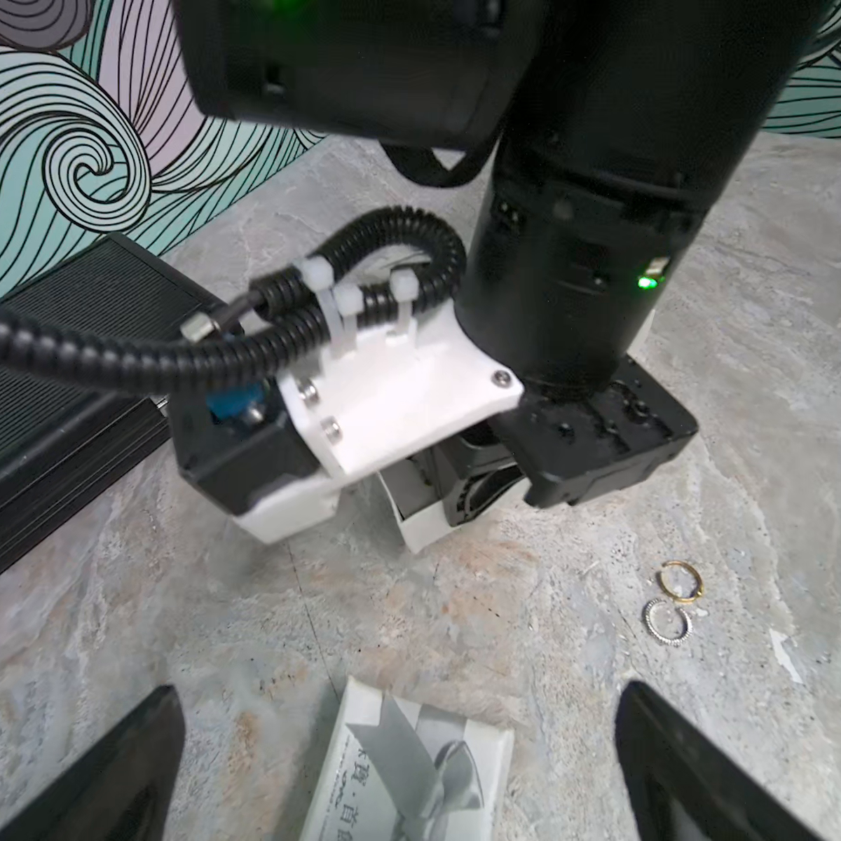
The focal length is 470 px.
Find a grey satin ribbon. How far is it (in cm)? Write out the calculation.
Pixel: (424, 760)
Opposite edges: (381, 780), (466, 744)
Span in the image = sqrt((466 - 381)**2 + (780 - 744)**2) = 92 px
Real span ~ 3.6 cm
Distance from the camera = focal length * real span / span in the image = 470 * 3.6 / 92 = 18.4 cm
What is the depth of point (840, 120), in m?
0.500
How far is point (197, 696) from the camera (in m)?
0.254
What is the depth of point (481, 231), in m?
0.134
